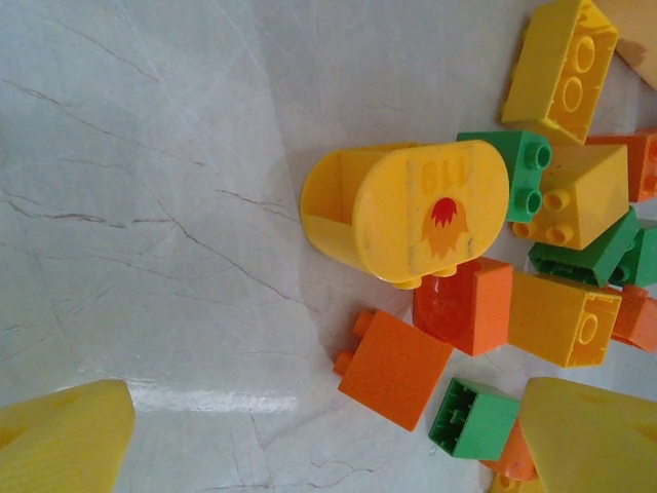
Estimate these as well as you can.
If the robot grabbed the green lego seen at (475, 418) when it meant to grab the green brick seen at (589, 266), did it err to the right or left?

Left

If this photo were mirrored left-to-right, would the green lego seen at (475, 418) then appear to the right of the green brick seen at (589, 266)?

Yes

